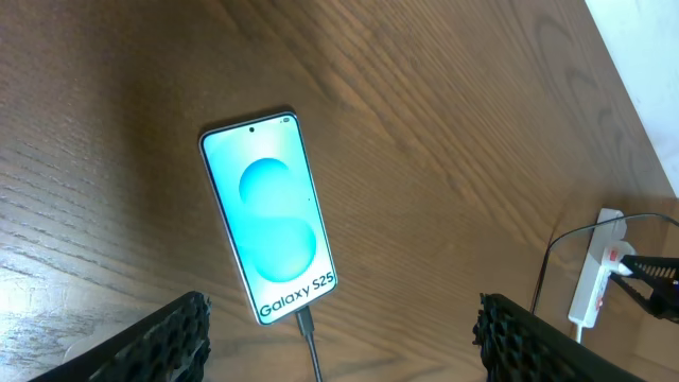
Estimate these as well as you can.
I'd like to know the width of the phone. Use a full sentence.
The phone has a width of 68 mm.

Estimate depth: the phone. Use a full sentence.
From the viewpoint of this photo, the phone is 229 mm away.

